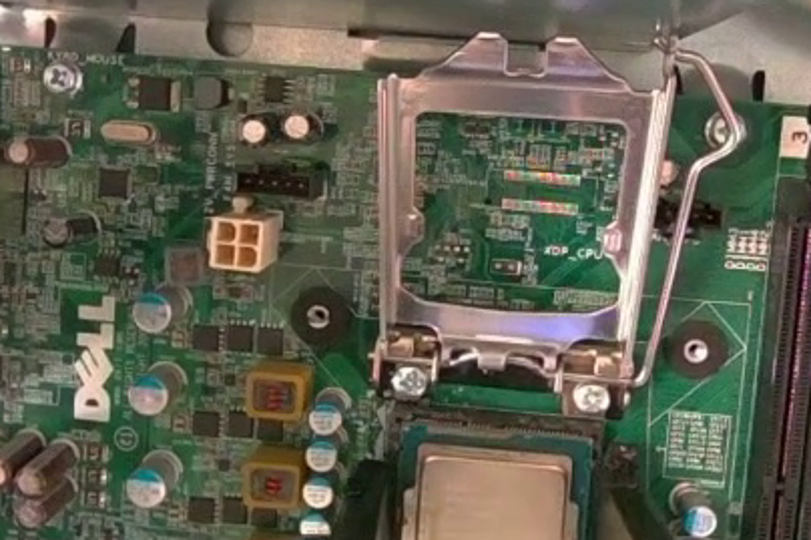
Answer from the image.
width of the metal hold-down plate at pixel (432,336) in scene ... 4.7 centimetres
